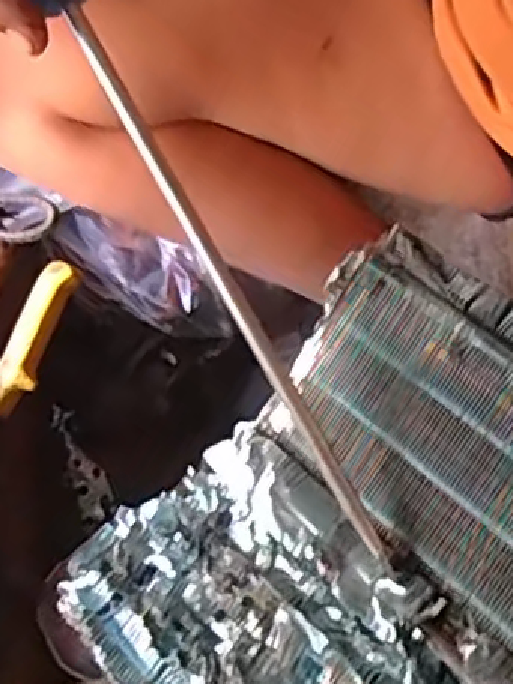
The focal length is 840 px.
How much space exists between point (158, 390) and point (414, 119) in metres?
0.29

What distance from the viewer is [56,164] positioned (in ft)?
1.34

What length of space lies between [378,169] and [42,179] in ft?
0.60

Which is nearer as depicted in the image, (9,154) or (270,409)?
(270,409)

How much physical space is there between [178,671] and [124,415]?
1.242 feet

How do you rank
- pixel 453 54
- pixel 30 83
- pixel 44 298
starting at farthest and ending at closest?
pixel 44 298, pixel 453 54, pixel 30 83

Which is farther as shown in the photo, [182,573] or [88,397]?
[88,397]

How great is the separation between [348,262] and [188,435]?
378 mm

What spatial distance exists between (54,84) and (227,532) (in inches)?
8.80

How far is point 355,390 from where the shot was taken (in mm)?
272

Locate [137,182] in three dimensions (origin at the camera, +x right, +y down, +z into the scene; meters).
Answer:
(-0.061, -0.082, 0.424)

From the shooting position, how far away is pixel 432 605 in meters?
0.26

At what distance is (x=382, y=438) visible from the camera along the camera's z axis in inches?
10.55

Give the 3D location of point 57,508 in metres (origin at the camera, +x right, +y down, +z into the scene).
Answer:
(-0.140, 0.116, 0.606)

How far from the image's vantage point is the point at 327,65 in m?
0.42

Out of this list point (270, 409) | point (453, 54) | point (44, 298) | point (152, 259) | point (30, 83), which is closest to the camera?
point (270, 409)

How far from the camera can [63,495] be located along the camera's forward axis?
2.009 ft

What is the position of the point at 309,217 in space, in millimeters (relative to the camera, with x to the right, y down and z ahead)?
(29, -70, 460)

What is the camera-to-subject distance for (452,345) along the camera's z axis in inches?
10.26

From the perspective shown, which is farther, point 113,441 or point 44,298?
point 113,441

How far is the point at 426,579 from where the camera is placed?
25.9 centimetres

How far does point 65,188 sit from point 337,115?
14.8 cm

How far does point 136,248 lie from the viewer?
622 millimetres
